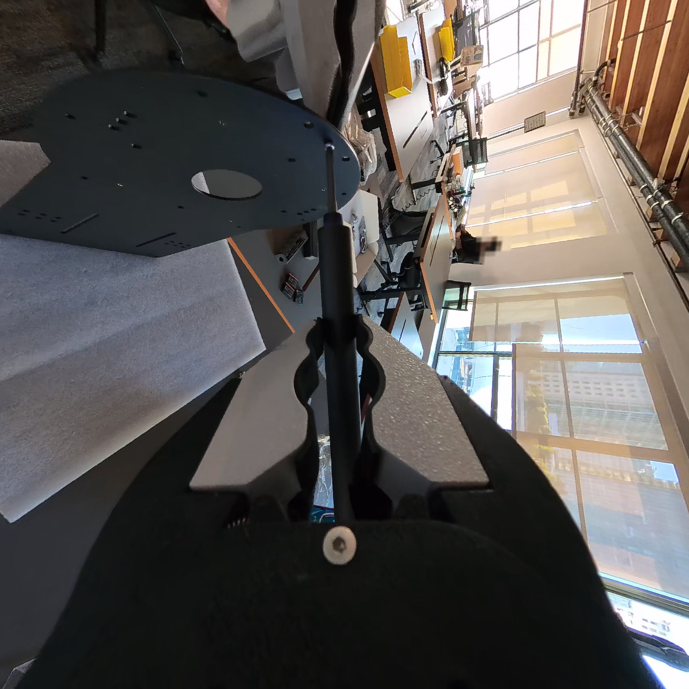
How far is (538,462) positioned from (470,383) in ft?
4.10

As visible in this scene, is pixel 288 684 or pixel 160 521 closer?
pixel 288 684

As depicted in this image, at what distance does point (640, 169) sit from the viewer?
4124mm

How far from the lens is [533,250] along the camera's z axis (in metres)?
4.91

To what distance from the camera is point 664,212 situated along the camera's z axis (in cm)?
350.1

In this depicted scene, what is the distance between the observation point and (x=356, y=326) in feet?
0.45

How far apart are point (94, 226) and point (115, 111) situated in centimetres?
15.3

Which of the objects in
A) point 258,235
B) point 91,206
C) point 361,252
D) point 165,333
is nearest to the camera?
point 91,206

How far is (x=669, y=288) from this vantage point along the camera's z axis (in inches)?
139.63

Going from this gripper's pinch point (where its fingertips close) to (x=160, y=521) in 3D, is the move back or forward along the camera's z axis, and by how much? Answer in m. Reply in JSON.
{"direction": "back", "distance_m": 0.096}

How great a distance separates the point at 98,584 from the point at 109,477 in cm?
32.9

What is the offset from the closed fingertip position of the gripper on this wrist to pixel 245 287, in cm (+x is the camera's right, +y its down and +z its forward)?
(-15.0, -7.5, 29.1)

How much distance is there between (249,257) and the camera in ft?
2.97

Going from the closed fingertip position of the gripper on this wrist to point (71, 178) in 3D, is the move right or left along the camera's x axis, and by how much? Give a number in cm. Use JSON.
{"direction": "left", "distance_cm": 14.7}

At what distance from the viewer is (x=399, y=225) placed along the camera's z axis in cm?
370.6

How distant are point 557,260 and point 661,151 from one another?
7.603ft

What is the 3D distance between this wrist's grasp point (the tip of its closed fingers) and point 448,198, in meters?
4.16

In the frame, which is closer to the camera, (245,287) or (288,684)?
(288,684)

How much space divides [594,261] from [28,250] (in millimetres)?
5764

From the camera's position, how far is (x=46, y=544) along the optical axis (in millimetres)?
255

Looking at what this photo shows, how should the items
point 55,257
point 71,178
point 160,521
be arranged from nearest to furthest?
point 160,521 → point 71,178 → point 55,257

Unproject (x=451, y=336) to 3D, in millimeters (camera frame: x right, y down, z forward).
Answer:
(1759, -138, 4746)

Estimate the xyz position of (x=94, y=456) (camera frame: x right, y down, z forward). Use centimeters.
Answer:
(-24.4, 10.9, 28.3)

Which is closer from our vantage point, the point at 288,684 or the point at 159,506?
the point at 288,684

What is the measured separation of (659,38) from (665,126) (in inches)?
47.27

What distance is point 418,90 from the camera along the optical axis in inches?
90.51

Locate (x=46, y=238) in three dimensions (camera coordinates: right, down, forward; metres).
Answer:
(-0.250, -0.089, 0.242)
